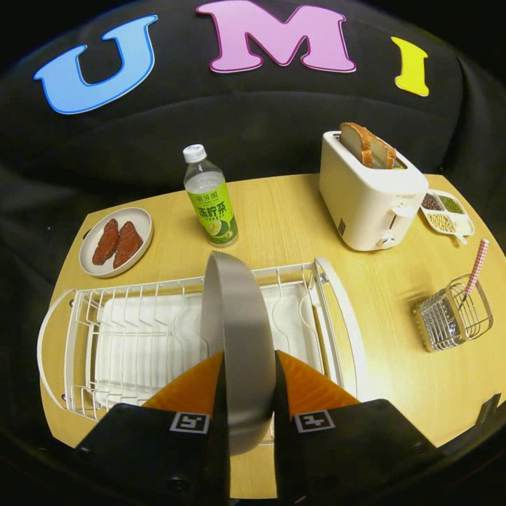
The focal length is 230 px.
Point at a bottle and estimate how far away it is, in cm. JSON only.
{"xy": [204, 178], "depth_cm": 30.0}
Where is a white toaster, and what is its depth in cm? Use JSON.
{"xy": [372, 195], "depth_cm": 26.8}
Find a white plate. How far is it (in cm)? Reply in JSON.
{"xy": [135, 215], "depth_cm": 49.4}
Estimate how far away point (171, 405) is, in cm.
7.6
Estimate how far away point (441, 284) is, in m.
0.316
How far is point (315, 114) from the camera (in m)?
0.451
